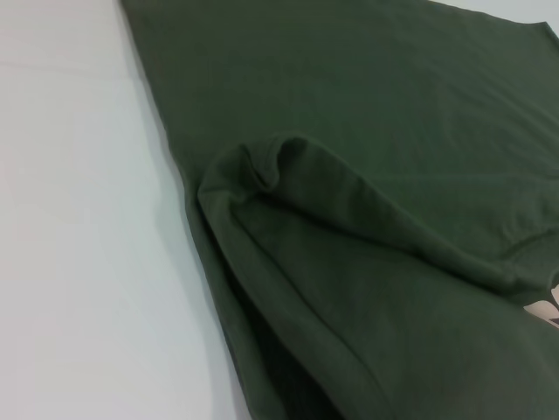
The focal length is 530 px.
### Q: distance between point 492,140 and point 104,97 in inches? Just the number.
11.0

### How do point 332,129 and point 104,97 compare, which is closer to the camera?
point 104,97

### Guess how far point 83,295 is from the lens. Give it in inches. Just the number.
8.3

